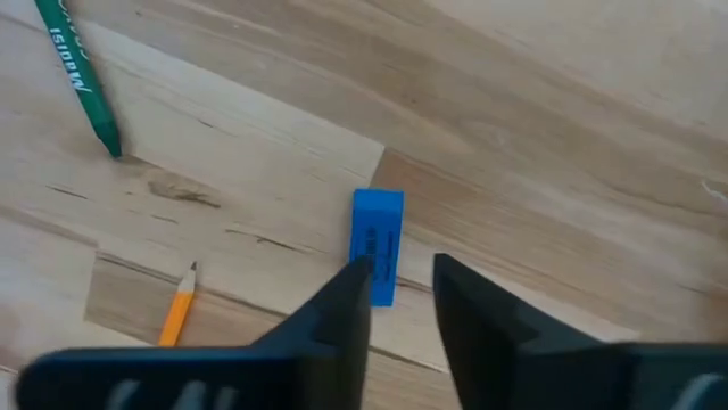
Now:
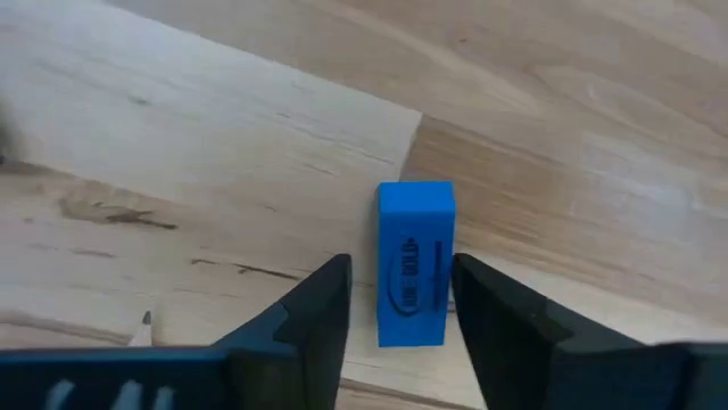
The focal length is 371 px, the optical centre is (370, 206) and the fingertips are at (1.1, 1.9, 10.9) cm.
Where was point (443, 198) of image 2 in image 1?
[393, 202]
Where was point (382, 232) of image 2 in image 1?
[354, 222]
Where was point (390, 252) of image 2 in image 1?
[358, 237]
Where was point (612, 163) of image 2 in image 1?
[516, 189]
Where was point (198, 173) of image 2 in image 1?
[238, 173]
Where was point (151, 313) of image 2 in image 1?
[197, 263]
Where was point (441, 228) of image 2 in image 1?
[394, 223]
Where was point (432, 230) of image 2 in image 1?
[388, 224]
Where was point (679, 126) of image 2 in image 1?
[562, 168]
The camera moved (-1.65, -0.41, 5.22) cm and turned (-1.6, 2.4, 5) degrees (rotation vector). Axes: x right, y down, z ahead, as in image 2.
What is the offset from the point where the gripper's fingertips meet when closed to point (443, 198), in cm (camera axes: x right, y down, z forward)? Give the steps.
Match in image 1: (393, 202)
Lens distortion: small
Corrected for the turn = (393, 202) rotated by (1.6, -2.4, -5) degrees = (377, 190)
Disparity in x = 377 - 443 = -66 px
Pixels from centre = 377 - 370 = 7 px
Depth = (focal length × move right - pixels from centre × move ahead) / disparity = (371 × (-1.65) - 7 × 5.22) / (-66) = (-612.15 - 36.54) / (-66) = -648.69 / (-66) = 9.8 cm
Right of the camera = (x - centre x) × depth / focal length = (443 - 370) × 9.8 / 371 = 1.9 cm
Down from the camera = (y - centre y) × depth / focal length = (198 - 206) × 9.8 / 371 = -0.2 cm
Offset = (right, down, depth) - fingertips = (1.9, -0.2, 9.8) - (1.1, 1.9, 10.9) = (0.8, -2.1, -1.1) cm
Would the fingertips close on that exact spot? no
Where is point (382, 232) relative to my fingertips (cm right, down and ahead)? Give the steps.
Match in image 1: (354, 222)
Lens distortion: small
Corrected for the turn = (354, 222) rotated by (1.6, -2.4, -5) degrees = (339, 214)
Disparity in x = 339 - 382 = -43 px
Pixels from centre = 339 - 370 = -31 px
Depth = (focal length × move right - pixels from centre × move ahead) / disparity = (371 × (-1.65) - (-31) × 5.22) / (-43) = (-612.15 - (-161.82)) / (-43) = -450.33 / (-43) = 10.5 cm
Right of the camera = (x - centre x) × depth / focal length = (382 - 370) × 10.5 / 371 = 0.3 cm
Down from the camera = (y - centre y) × depth / focal length = (232 - 206) × 10.5 / 371 = 0.7 cm
Offset = (right, down, depth) - fingertips = (0.3, 0.7, 10.5) - (1.1, 1.9, 10.9) = (-0.8, -1.2, -0.4) cm
Would the fingertips close on that exact spot? maybe
